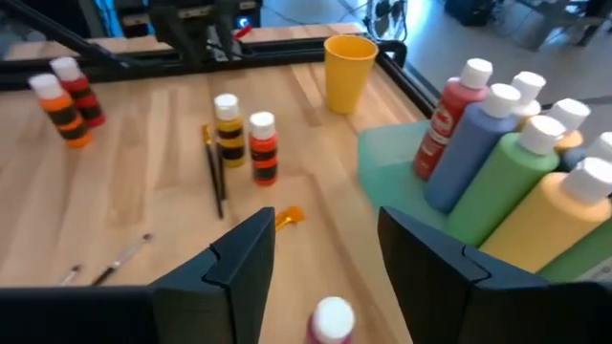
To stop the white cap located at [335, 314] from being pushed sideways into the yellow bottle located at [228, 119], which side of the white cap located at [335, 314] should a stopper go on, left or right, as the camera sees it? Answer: left
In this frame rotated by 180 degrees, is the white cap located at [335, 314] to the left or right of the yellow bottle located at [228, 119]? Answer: left
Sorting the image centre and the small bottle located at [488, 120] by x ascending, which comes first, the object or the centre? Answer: the centre
